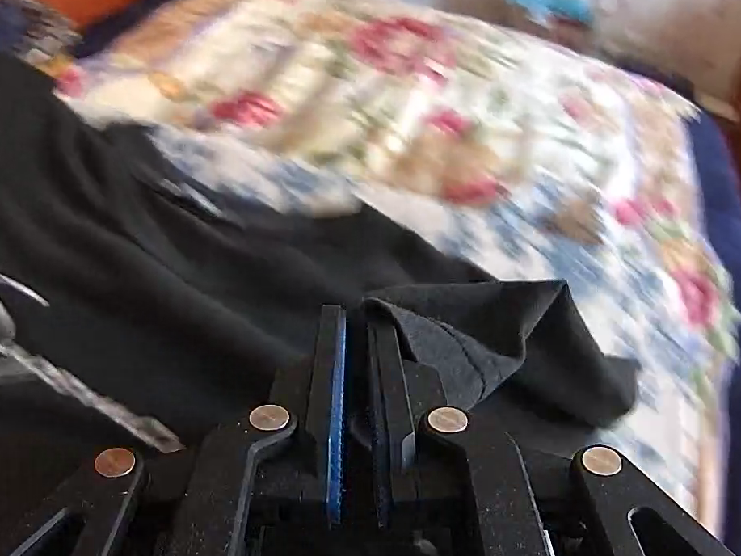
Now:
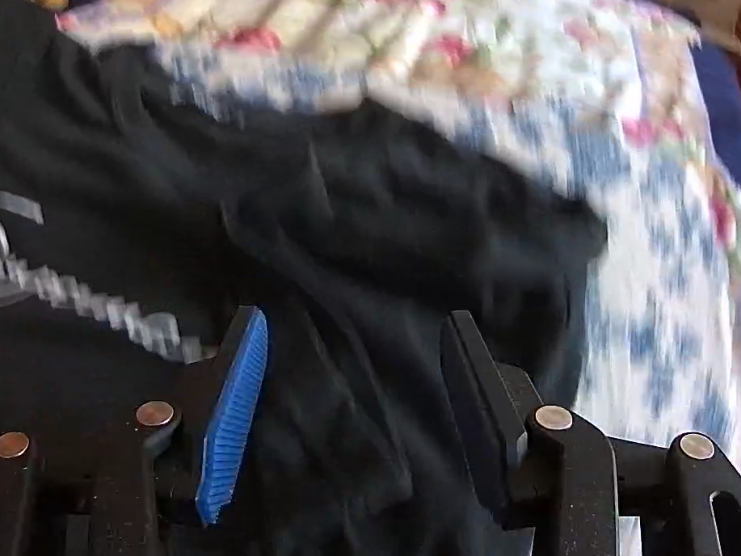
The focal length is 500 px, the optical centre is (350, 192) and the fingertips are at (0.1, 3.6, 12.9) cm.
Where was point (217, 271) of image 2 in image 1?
[206, 378]
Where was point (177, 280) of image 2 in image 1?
[167, 384]
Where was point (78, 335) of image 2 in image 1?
[81, 425]
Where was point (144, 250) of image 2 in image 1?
[136, 351]
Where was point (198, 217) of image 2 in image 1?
[189, 319]
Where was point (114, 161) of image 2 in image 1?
[110, 251]
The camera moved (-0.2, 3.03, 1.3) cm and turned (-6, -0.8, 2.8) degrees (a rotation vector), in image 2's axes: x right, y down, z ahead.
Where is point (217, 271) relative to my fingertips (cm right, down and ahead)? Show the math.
Match in image 1: (206, 378)
Lens distortion: too large to triangulate
Depth by eye ≈ 20.8 cm
Right of the camera ≈ -5.7 cm
Down from the camera ≈ 3.4 cm
Offset = (right, down, depth) - fingertips = (-5.7, 3.4, 20.8) - (0.1, 3.6, 12.9) = (-5.8, -0.2, 7.9) cm
Between the fingers? no
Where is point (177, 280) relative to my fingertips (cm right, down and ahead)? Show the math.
Match in image 1: (167, 384)
Lens distortion: too large to triangulate
Depth by eye ≈ 20.5 cm
Right of the camera ≈ -7.5 cm
Down from the camera ≈ 3.8 cm
Offset = (right, down, depth) - fingertips = (-7.5, 3.8, 20.5) - (0.1, 3.6, 12.9) = (-7.6, 0.2, 7.6) cm
Between the fingers? no
